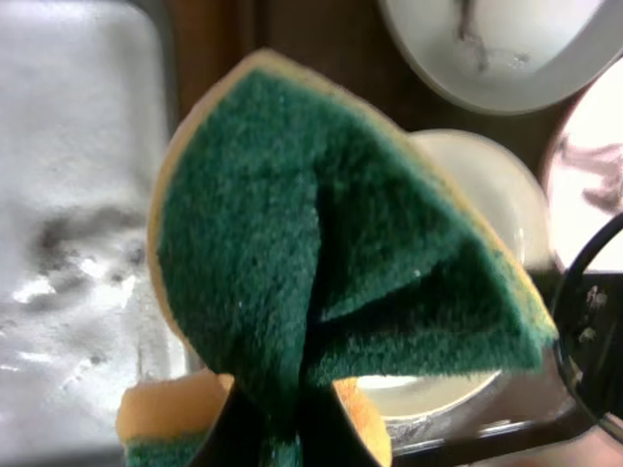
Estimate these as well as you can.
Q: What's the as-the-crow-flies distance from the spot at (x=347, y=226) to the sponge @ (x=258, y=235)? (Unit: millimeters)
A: 17 mm
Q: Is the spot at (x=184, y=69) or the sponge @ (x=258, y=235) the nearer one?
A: the sponge @ (x=258, y=235)
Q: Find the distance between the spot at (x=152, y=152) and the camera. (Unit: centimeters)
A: 20.9 cm
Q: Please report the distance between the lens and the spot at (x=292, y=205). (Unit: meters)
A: 0.081 m
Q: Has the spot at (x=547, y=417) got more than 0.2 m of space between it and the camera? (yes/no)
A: yes
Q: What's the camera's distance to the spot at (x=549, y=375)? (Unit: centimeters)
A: 34.1 cm
